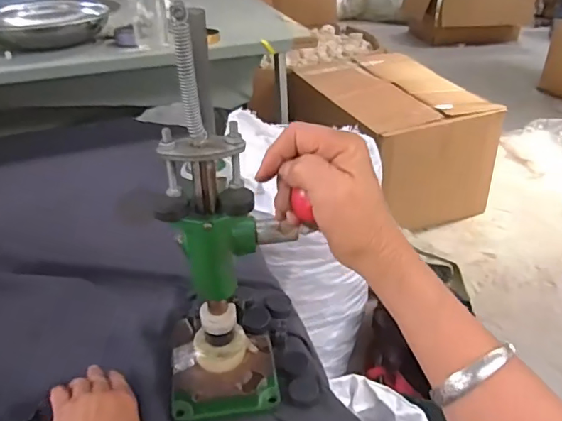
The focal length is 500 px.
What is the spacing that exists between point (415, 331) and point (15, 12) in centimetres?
113.7

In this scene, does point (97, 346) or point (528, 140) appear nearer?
point (97, 346)

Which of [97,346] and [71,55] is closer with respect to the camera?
[97,346]

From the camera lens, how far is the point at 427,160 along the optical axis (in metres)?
1.446

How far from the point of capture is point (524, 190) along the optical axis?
1.778m

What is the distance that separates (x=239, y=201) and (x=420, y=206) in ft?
3.795

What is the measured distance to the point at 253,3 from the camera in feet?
4.164

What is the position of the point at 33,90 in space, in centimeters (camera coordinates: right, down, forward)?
(-53.2, -25.9, 108.6)

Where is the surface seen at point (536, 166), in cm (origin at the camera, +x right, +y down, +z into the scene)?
(100.8, -17.4, 194.7)

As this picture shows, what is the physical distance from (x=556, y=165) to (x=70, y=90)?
1726 mm

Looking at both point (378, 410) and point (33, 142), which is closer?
point (378, 410)

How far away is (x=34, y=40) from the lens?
1.013 meters

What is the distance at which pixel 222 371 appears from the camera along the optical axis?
54.9 centimetres

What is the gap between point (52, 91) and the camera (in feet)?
3.639

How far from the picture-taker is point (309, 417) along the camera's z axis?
21.24 inches

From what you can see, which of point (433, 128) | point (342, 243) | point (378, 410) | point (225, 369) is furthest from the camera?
point (433, 128)

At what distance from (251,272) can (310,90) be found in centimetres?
120.5

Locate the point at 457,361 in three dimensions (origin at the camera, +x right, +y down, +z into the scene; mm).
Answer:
(108, 92, 306)

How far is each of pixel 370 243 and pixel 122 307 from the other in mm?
443

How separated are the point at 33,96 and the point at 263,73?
962 millimetres

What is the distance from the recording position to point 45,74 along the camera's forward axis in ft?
3.515

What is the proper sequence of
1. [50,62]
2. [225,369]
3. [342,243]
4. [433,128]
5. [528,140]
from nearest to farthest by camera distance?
[342,243], [225,369], [50,62], [433,128], [528,140]

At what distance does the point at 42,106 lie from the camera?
44.12 inches
